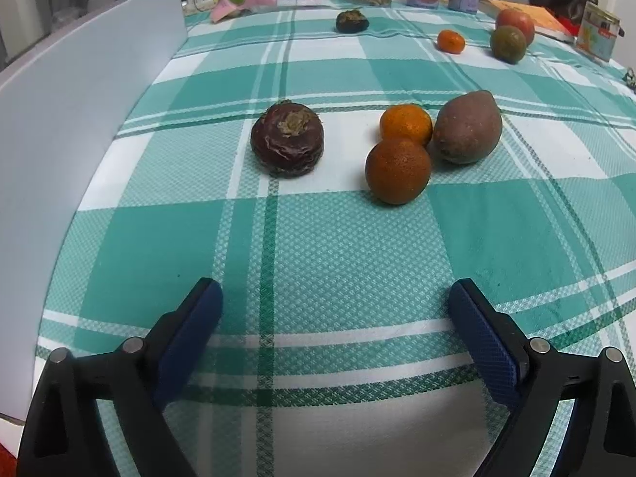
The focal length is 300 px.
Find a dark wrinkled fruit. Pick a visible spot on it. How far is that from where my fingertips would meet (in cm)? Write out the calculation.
Where the fingertips would meet: pixel (333, 278), depth ≈ 13.1 cm
Dark wrinkled fruit: pixel (287, 137), depth ≈ 15.1 cm
Forward = object depth - fingertip depth = 15.1 - 13.1 = 2.0 cm
Right of the fingertips ≈ -2.4 cm
Down from the fingertips ≈ -6.8 cm
Straight-line distance = √(forward² + right² + down²) = √(2.0² + (-2.4)² + (-6.8)²) = 7.5 cm
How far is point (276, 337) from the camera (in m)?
0.102
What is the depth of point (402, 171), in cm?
12.8
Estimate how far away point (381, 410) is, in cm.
8.3
